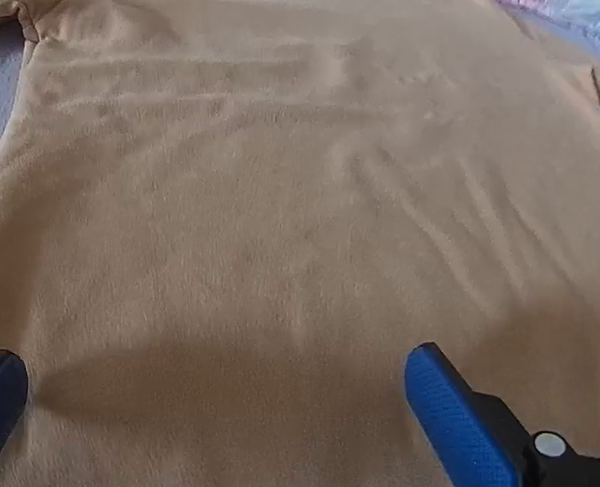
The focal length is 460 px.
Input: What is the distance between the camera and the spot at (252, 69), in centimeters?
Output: About 20.8 cm
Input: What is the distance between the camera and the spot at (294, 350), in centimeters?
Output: About 12.3 cm
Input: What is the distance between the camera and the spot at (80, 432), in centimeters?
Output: About 9.4 cm
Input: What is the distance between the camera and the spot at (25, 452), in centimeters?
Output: About 8.6 cm
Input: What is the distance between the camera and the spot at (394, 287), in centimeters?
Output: About 14.6 cm
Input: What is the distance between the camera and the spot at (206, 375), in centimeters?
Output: About 11.2 cm
